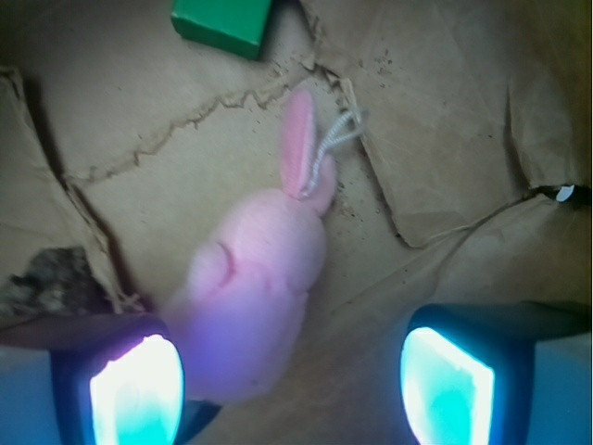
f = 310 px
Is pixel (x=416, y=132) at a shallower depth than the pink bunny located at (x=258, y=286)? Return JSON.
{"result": false}
